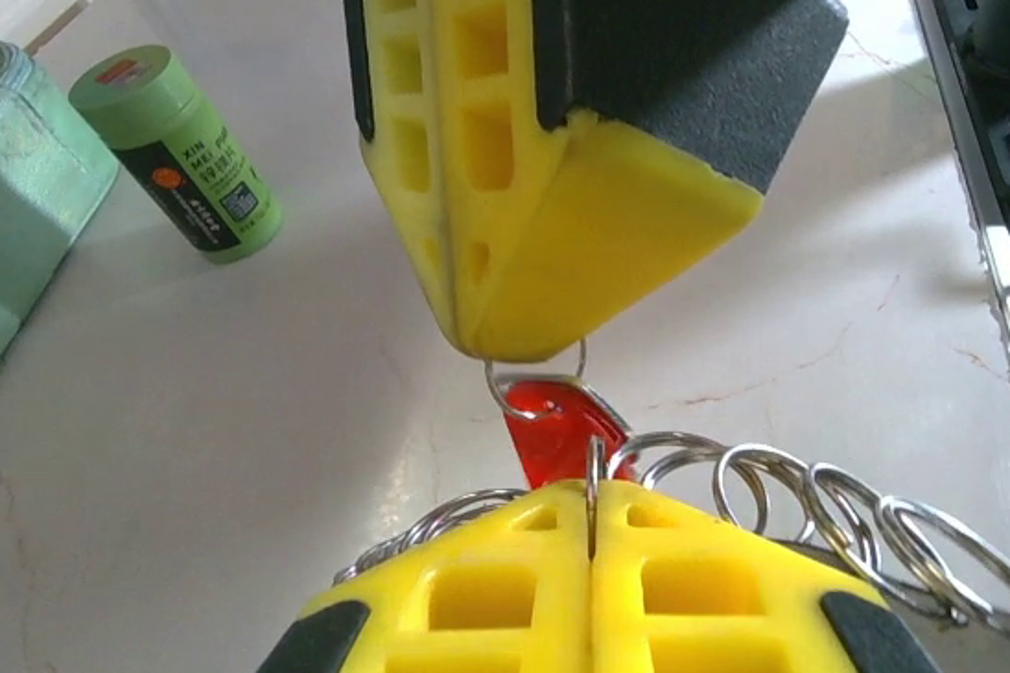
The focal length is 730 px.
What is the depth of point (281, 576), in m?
0.270
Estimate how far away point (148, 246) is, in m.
0.416
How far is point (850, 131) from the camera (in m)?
0.373
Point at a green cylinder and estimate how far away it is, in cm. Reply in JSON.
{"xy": [137, 96], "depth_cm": 32.0}
